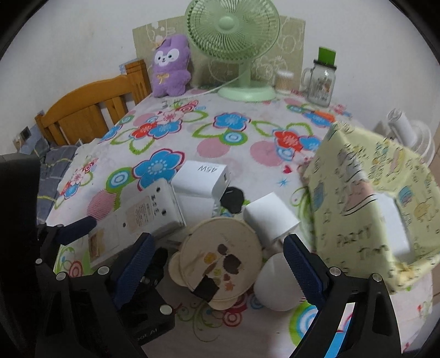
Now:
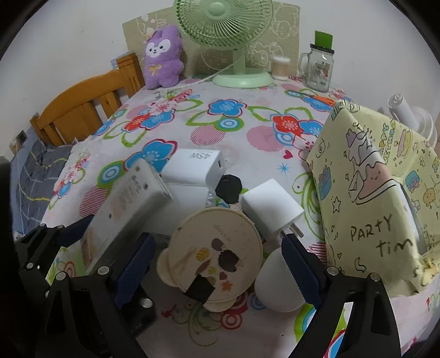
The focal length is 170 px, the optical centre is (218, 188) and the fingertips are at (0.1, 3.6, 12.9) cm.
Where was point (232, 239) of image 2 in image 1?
[236, 245]
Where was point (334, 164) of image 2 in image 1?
[327, 179]
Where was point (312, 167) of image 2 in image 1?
[309, 182]
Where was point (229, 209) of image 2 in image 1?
[233, 219]
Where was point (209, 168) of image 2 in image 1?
[215, 182]
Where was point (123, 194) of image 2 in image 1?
[140, 210]
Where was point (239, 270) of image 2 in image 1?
[241, 272]
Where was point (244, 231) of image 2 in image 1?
[246, 238]
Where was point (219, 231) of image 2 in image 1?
[224, 237]
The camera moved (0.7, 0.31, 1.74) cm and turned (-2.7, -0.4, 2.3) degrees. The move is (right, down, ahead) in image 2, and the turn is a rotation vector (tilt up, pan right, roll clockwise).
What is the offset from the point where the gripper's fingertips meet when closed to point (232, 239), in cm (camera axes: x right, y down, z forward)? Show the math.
In image 1: (236, 245)
Lens distortion: small
With the camera's turn undone = (236, 245) rotated by (2.7, 0.4, -2.3) degrees = (239, 235)
Disparity in x = 239 − 232 = 7 px, too small to triangulate
Estimated depth ≈ 12.0 cm
Right of the camera = (x − centre x) × depth / focal length = (232 − 218) × 12.0 / 170 = 1.0 cm
Down from the camera = (y − centre y) × depth / focal length = (239 − 188) × 12.0 / 170 = 3.6 cm
From the fingertips = (right, down, depth) − fingertips = (1.0, 3.6, 12.0) − (0.1, 3.6, 12.9) = (0.9, 0.0, -0.9) cm
If I closed now, would that point be between the fingertips? yes
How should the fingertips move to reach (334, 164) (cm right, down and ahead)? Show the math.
In image 1: (327, 179)
Lens distortion: too large to triangulate
Estimated depth ≈ 12.4 cm
Right of the camera ≈ 10.2 cm
Down from the camera ≈ -2.2 cm
From the fingertips = (right, down, depth) − fingertips = (10.2, -2.2, 12.4) − (0.1, 3.6, 12.9) = (10.1, -5.8, -0.5) cm
If I closed now, would that point be between the fingertips? no
